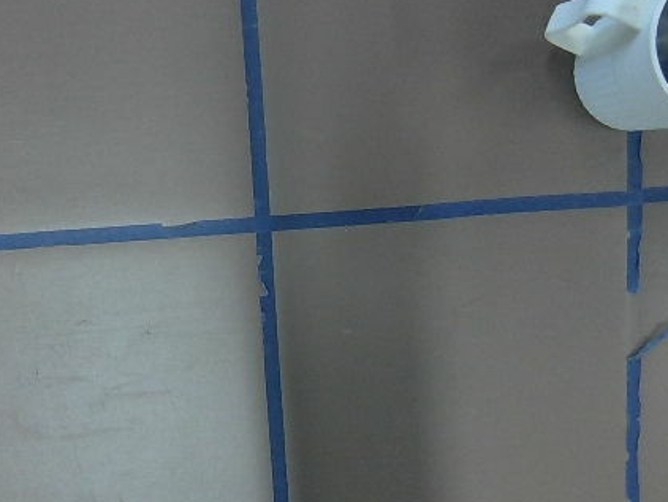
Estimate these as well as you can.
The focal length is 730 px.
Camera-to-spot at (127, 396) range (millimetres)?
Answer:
463 millimetres
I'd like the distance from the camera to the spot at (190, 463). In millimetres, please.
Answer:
472 millimetres
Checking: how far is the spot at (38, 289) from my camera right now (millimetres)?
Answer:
450 millimetres
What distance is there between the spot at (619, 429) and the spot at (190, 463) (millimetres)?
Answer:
287 millimetres
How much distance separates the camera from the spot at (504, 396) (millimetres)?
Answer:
493 millimetres
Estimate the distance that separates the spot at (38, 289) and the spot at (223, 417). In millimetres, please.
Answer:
144 millimetres
